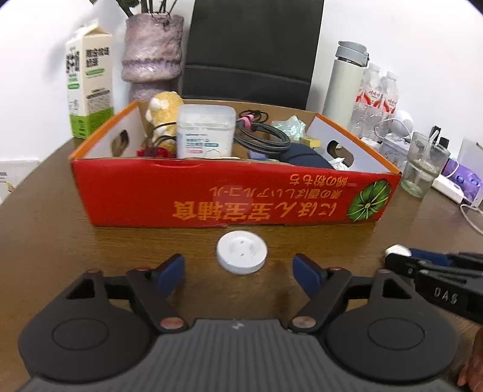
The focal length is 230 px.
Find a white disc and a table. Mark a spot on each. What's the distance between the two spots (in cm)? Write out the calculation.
White disc: at (242, 252), depth ~ 17.4 cm
Table: at (60, 235), depth ~ 16.5 cm
Gap in the image plane ~ 17.3 cm
Depth gap = 17.4 - 16.5 = 0.9 cm
Total distance = sqrt(gap in the image plane**2 + depth gap**2) = sqrt(17.3**2 + 0.9**2) = 17.3 cm
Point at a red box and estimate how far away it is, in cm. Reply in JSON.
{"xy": [229, 193], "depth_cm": 17.8}
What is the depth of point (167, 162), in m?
0.153
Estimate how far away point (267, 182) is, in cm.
17.6
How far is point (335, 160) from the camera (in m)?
0.304
